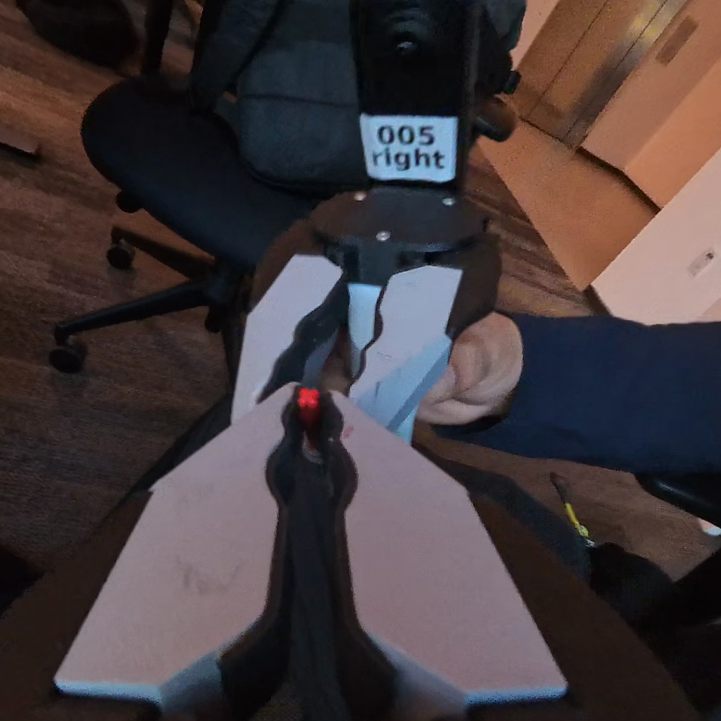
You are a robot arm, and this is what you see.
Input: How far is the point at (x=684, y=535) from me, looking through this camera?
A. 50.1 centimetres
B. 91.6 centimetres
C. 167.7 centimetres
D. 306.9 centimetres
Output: C. 167.7 centimetres
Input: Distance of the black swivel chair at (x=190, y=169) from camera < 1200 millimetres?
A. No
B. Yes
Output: B. Yes
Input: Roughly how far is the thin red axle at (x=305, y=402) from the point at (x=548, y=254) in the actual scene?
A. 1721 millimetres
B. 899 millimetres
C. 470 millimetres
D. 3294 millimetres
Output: D. 3294 millimetres
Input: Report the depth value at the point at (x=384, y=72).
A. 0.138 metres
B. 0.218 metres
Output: B. 0.218 metres
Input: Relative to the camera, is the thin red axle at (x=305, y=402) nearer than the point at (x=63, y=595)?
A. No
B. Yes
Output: A. No
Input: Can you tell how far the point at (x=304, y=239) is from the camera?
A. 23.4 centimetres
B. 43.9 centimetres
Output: A. 23.4 centimetres
